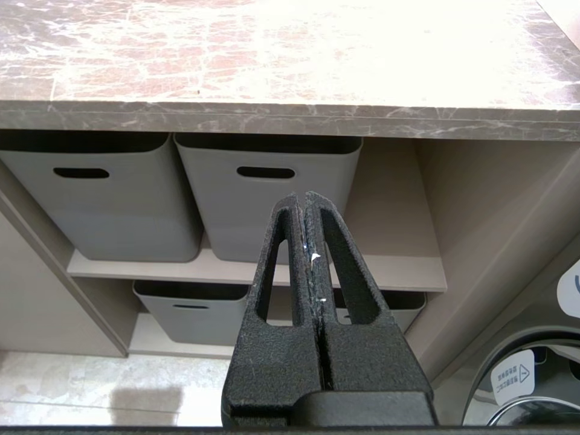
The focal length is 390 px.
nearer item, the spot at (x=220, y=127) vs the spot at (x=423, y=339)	The spot at (x=220, y=127).
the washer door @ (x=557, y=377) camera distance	44.3 centimeters.
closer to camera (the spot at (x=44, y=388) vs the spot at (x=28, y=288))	The spot at (x=28, y=288).
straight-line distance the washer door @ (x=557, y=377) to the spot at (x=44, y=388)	116.2 centimeters.
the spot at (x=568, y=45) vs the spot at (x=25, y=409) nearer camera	The spot at (x=568, y=45).
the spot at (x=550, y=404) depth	45.4 centimeters.
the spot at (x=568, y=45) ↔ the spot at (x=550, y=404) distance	40.5 centimeters.
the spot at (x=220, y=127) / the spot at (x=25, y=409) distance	105.2 centimeters.
